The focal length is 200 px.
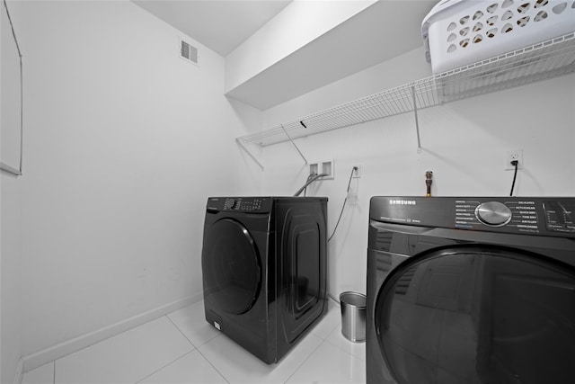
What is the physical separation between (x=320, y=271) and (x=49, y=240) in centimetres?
160

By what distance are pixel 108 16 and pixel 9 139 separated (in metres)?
1.06

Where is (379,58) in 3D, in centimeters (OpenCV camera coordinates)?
(66, -96, 145)

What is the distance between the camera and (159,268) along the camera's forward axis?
1.51 m

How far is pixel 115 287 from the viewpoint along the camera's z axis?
131 centimetres

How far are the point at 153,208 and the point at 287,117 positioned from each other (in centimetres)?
146

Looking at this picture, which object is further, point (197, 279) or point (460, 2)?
point (197, 279)

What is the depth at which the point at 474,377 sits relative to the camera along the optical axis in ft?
1.81

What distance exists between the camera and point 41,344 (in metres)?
1.07

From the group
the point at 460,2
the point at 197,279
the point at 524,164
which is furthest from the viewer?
the point at 197,279

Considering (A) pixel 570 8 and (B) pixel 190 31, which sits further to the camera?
(B) pixel 190 31

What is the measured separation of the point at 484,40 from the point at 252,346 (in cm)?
181

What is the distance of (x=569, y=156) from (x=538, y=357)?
1.01m

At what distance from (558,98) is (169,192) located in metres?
2.34

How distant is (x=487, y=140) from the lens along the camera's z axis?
112 cm

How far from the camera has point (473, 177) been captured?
45.3 inches

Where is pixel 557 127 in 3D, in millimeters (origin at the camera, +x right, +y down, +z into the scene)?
(1298, -311, 969)

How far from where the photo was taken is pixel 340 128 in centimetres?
168

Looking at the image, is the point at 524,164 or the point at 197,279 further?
the point at 197,279

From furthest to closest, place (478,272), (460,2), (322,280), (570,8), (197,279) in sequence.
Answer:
1. (197,279)
2. (322,280)
3. (460,2)
4. (570,8)
5. (478,272)

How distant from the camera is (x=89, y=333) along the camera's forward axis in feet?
3.96

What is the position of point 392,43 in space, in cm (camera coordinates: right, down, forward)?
(68, -96, 131)

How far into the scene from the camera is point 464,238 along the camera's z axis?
597 mm
